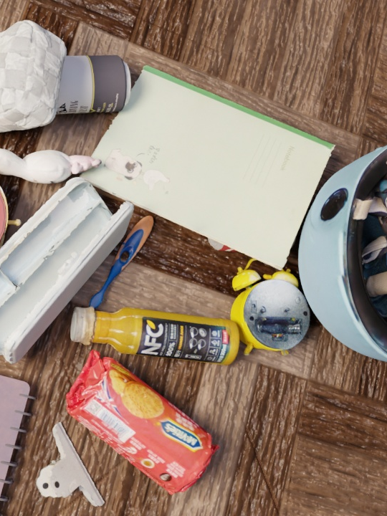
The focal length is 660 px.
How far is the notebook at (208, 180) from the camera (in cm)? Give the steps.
Edge pixels: (108, 126), (307, 211)
Physical size parallel to the image plane ≈ 25.4 cm
Size in the image = √((307 − 108)² + (211 − 126)²) = 216 px
Depth = focal length × physical size / size in the image = 660 × 25.4 / 216 = 77.6 cm
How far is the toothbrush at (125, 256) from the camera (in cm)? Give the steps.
Edge pixels: (152, 216), (90, 306)
Physical size parallel to the image plane ≈ 12.7 cm
Size in the image = √((152 − 90)² + (306 − 216)²) = 109 px
Depth = focal length × physical size / size in the image = 660 × 12.7 / 109 = 76.9 cm
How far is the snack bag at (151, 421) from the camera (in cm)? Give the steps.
Edge pixels: (78, 375), (202, 474)
Physical size parallel to the image plane ≈ 17.1 cm
Size in the image = √((202 − 78)² + (474 − 375)²) = 159 px
Depth = focal length × physical size / size in the image = 660 × 17.1 / 159 = 71.0 cm
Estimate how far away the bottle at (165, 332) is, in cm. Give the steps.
Edge pixels: (71, 324), (240, 343)
Physical size parallel to the image plane ≈ 19.1 cm
Size in the image = √((240 − 71)² + (343 − 324)²) = 170 px
Depth = focal length × physical size / size in the image = 660 × 19.1 / 170 = 74.2 cm
